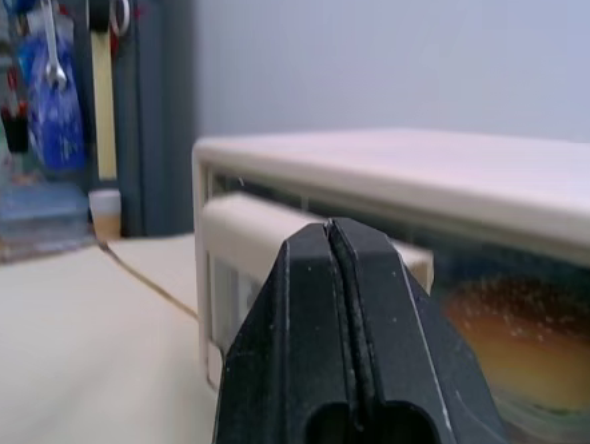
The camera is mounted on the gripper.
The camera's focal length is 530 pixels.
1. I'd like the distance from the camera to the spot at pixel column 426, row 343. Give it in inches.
2.5
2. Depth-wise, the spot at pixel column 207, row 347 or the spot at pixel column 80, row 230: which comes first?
spot at pixel column 207, row 347
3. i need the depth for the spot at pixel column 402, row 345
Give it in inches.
2.5
